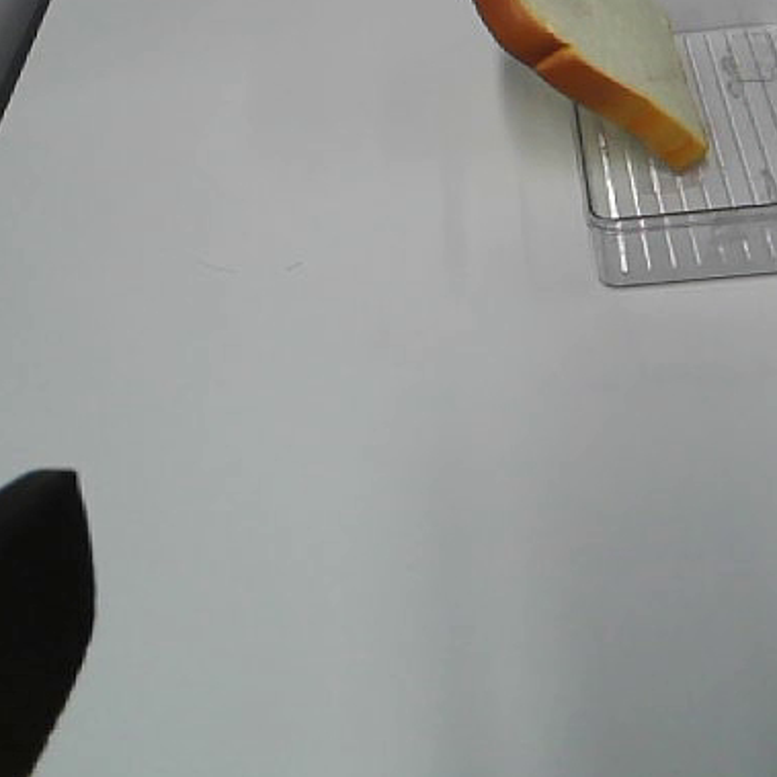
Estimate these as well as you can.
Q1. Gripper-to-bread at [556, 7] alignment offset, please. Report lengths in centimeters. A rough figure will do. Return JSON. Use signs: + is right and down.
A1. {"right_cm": 4, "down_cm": -2}

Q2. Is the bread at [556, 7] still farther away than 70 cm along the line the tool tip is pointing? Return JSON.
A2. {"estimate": false}

